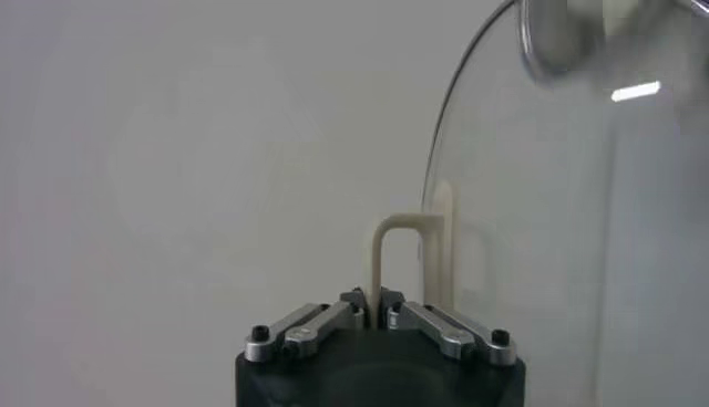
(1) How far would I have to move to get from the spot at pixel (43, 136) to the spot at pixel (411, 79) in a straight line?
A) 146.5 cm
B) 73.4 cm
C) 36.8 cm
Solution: B
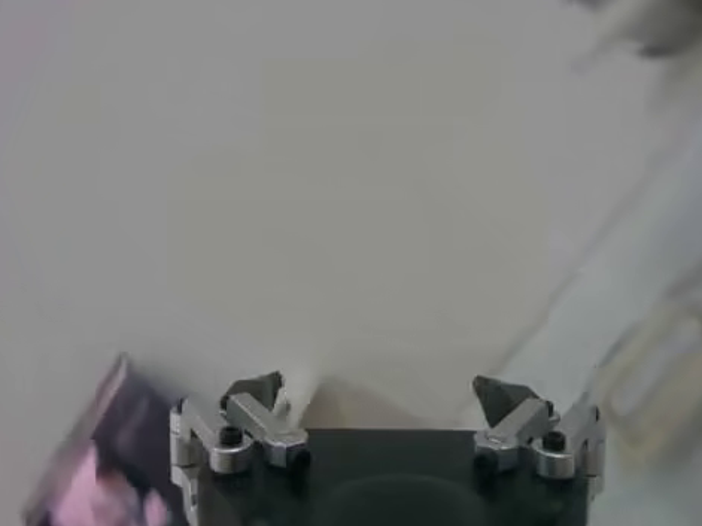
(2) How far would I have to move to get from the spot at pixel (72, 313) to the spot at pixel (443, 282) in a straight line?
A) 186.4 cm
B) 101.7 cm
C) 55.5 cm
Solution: C
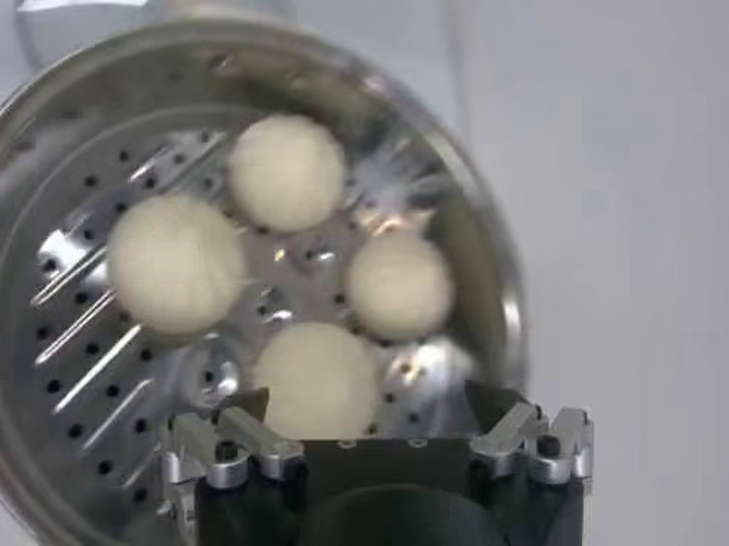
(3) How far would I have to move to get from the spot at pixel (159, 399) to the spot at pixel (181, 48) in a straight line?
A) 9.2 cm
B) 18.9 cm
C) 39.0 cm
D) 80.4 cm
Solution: B
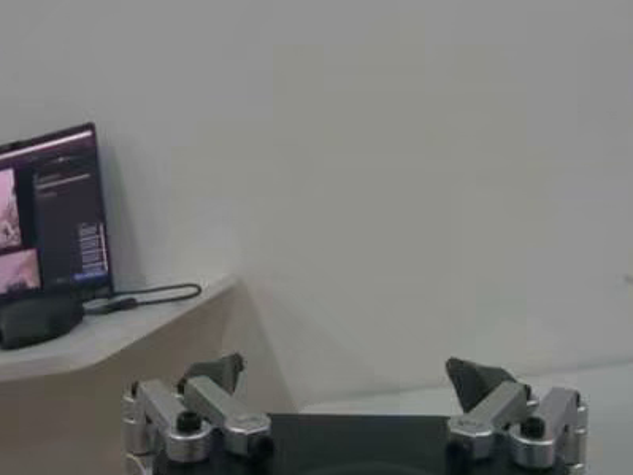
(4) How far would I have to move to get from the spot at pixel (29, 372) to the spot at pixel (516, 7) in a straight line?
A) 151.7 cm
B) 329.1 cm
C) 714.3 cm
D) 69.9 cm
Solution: D
